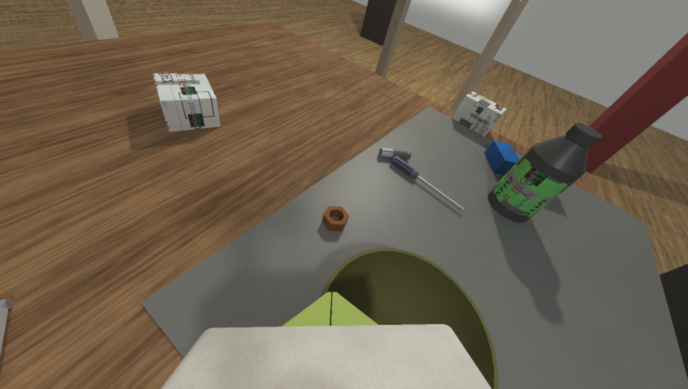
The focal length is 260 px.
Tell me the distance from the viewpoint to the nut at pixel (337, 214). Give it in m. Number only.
0.302
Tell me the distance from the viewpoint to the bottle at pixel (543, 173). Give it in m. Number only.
0.319
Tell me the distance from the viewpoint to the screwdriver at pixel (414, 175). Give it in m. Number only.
0.379
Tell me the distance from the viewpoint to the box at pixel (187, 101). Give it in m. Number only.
0.325
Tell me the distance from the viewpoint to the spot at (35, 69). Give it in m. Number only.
0.367
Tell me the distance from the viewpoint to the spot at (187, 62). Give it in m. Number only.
0.475
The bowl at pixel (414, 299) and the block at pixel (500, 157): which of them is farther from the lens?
block
